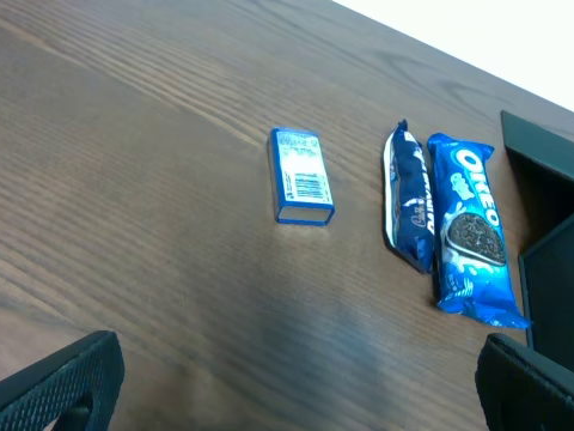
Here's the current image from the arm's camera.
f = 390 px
distance camera the spot at pixel 466,216
about 10.8 in

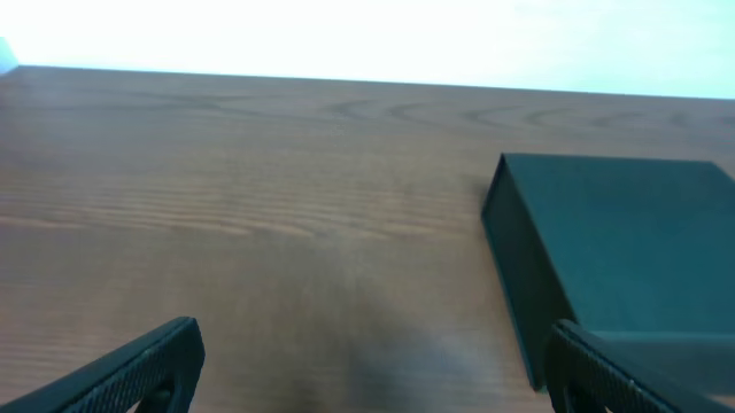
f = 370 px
distance camera the spot at pixel 289,273
about 12.9 in

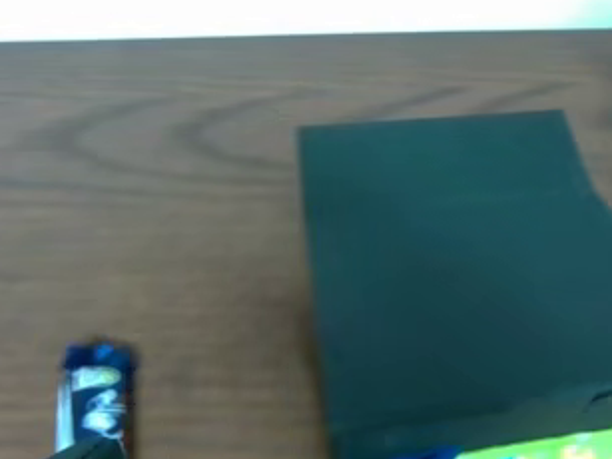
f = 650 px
distance camera the spot at pixel 393,108
about 18.8 in

